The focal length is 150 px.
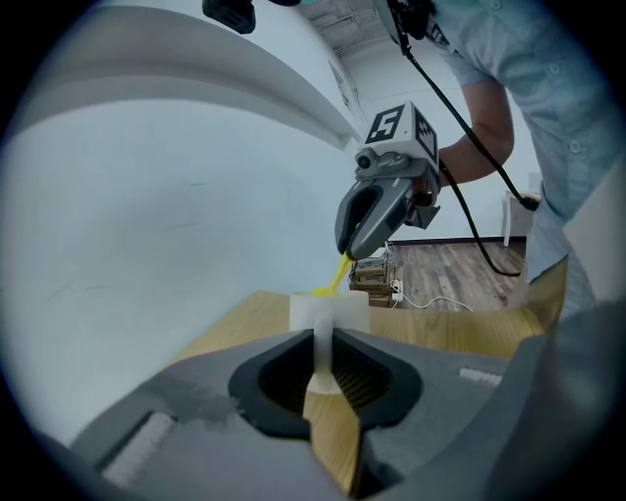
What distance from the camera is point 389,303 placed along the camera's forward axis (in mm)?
1257

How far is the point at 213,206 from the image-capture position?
317 millimetres

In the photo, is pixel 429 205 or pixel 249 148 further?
pixel 249 148

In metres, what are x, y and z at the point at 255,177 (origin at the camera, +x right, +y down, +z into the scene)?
(-0.187, -0.244, 0.424)

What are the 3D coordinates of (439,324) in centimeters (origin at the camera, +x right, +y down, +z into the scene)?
(19.2, 10.9, 17.3)

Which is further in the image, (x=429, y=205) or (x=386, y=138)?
(x=429, y=205)

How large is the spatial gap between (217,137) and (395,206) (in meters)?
0.473

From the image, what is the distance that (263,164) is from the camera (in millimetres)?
450

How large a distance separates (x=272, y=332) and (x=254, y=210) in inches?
13.59

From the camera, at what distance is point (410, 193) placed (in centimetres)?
13.2

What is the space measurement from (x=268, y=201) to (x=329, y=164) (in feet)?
2.143

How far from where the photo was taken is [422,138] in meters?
0.108

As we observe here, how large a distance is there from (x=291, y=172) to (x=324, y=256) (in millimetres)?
441

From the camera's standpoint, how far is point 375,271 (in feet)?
4.119

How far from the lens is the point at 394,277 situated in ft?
4.715

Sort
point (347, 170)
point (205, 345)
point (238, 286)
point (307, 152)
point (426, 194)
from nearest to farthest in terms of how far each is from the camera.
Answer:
point (426, 194), point (205, 345), point (238, 286), point (307, 152), point (347, 170)

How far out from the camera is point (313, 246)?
700 mm

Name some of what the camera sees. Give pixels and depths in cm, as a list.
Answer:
- cup [330, 312]: 11.5 cm
